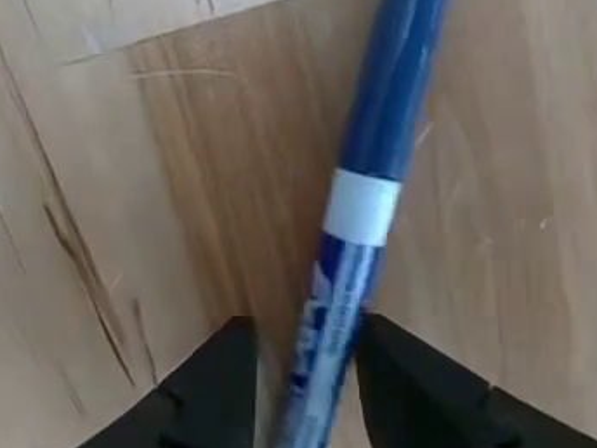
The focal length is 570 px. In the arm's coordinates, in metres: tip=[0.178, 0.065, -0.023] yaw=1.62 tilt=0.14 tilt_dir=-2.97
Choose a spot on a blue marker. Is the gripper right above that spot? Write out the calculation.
Blue marker: pixel (327, 358)
Where the gripper would land: (314, 335)
Offset right in the image ≈ 0.001 m
Offset up in the image ≈ 0.002 m
Image right, in the arm's axes = (cos(yaw), sin(yaw)) = (cos(1.62), sin(1.62)) = (-0.049, 0.999)
Image up, in the arm's axes = (-sin(yaw), cos(yaw)) = (-0.999, -0.049)
Move = offset right · image right + offset up · image up = 0.001 · (-0.049, 0.999) + 0.002 · (-0.999, -0.049) = (-0.002, 0.001) m
Goal = tip + move = (0.178, 0.065) + (-0.002, 0.001) = (0.176, 0.066) m
Length of the move = √((-0.002)² + 0.001²) = 0.002 m
Lined up (within 0.02 m)? 0.002 < 0.02, so yes
